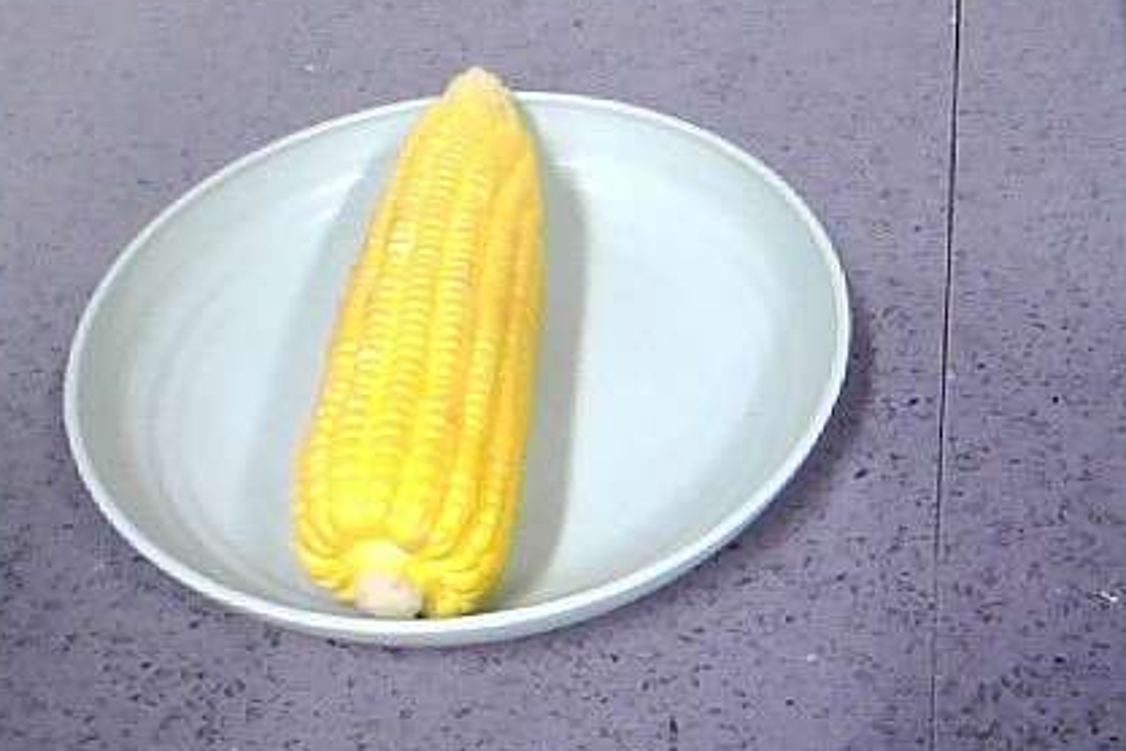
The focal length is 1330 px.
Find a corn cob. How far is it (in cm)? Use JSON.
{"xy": [411, 449], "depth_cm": 28.3}
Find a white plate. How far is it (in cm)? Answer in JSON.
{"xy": [695, 328], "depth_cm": 36.5}
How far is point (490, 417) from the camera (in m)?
0.299
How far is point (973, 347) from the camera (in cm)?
36.1
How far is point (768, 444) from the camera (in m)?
0.325
